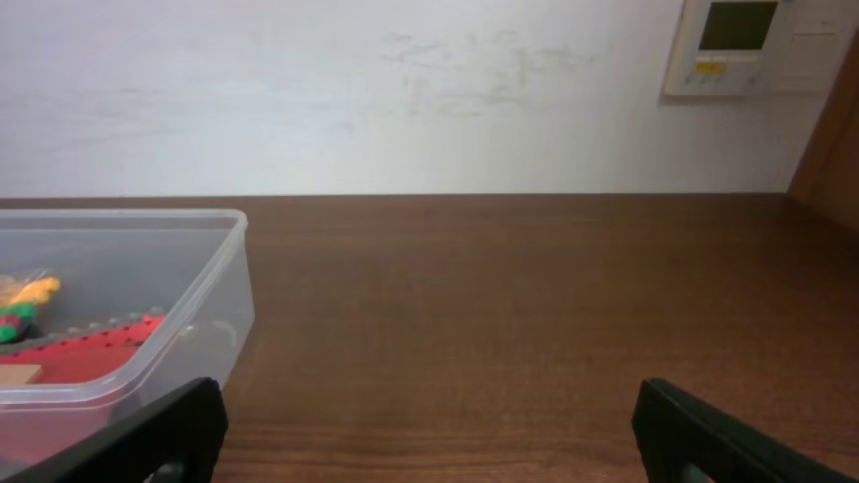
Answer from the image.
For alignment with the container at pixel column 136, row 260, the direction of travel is left.
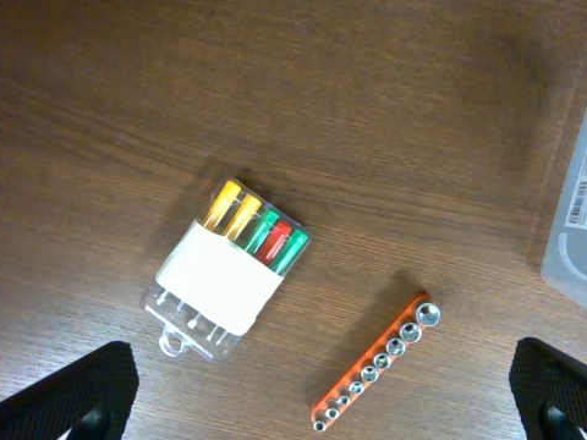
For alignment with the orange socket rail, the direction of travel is right.
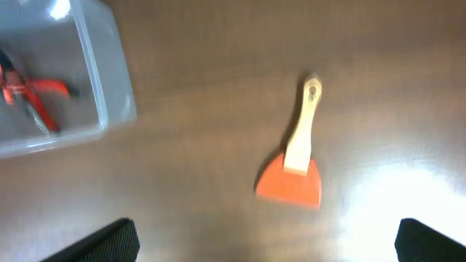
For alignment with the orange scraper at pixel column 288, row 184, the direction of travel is right.
